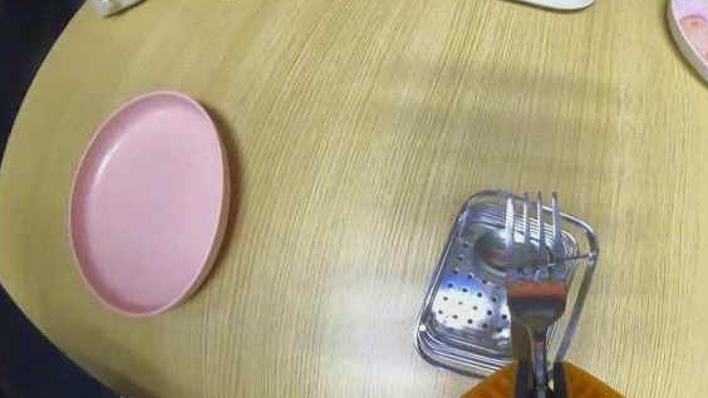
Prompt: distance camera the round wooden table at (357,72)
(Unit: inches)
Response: Depth: 13.6 inches.

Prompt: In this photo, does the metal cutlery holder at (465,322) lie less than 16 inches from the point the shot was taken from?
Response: Yep.

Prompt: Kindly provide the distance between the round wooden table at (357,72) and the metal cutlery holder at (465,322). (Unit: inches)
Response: It's about 9.7 inches.

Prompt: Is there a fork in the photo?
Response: Yes

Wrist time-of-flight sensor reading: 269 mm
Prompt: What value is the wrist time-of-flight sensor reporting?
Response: The wrist time-of-flight sensor is reporting 269 mm.

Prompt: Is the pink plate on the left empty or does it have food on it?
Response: Empty

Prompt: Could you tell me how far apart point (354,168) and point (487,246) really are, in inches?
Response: Best guess: 4.8 inches.

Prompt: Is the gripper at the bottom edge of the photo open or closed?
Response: Closed on a fork

